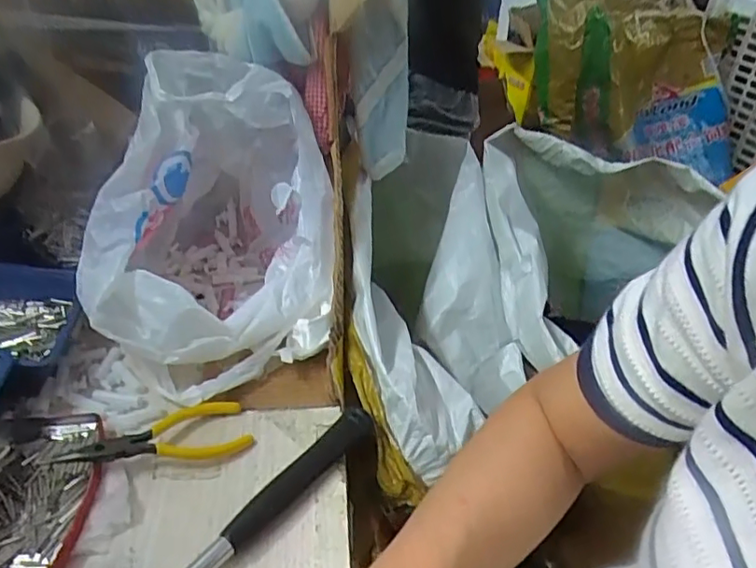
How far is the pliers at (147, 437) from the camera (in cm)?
39.3
